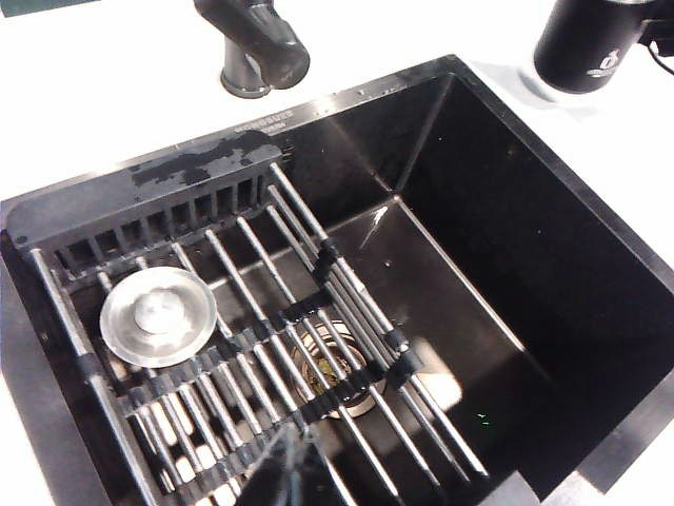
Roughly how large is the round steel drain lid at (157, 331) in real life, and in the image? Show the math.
Actual size ≈ 8.5 cm
Edges: (157, 267), (157, 367)
Size in the image = 367 - 267 = 100 px
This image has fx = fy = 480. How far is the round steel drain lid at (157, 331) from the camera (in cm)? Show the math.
Depth = focal length * actual size / size in the image = 480 * 8.5 / 100 = 40.8 cm
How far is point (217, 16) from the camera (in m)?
0.306
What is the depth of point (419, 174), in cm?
63.2
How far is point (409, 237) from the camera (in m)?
0.653
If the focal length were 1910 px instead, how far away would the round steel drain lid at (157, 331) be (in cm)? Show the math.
Depth = focal length * actual size / size in the image = 1910 * 8.5 / 100 = 162.3 cm
